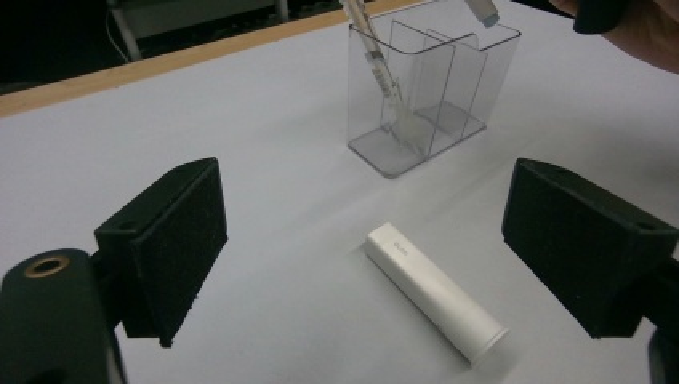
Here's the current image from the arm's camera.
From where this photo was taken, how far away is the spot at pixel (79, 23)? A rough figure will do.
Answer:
143 cm.
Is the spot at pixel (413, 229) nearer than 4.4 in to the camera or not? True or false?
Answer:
False.
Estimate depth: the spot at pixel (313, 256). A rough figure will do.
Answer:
That's 23 cm.
